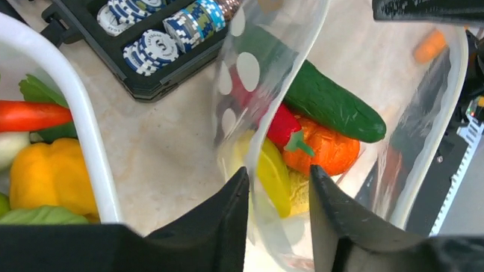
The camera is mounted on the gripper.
**Gust hitting the red pepper at <17, 116> on its outward-facing side: would it move left or right in the photo? Return JSON.**
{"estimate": "right"}

**To push the red pepper at <17, 116> off the nearer of the photo's left and right edges, which side of it do I poke, left or right? Return JSON.**
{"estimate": "right"}

**Which answer, left or right, is the mistaken side of the gripper where the yellow pepper at <50, 182> sits in the camera view? Return JSON.**
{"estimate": "right"}

